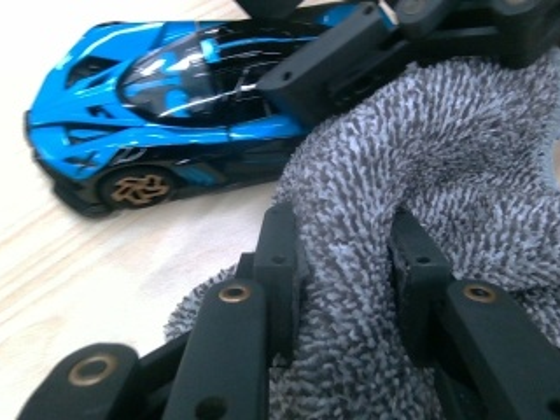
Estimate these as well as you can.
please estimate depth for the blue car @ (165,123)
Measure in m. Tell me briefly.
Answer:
In this image, the depth of the blue car @ (165,123) is roughly 0.120 metres.
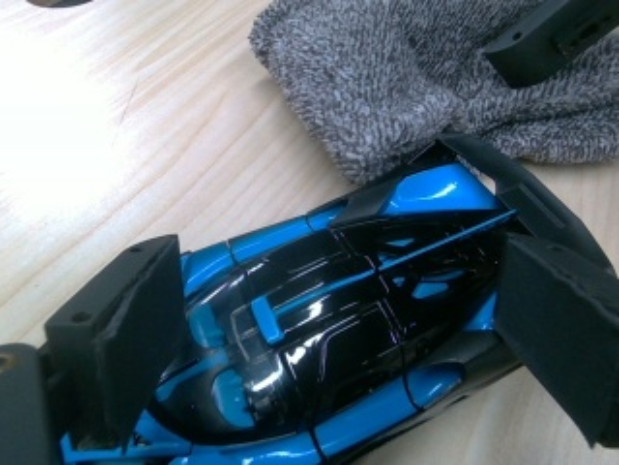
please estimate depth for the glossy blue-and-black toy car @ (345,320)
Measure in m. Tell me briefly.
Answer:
In this image, the depth of the glossy blue-and-black toy car @ (345,320) is roughly 0.101 metres.
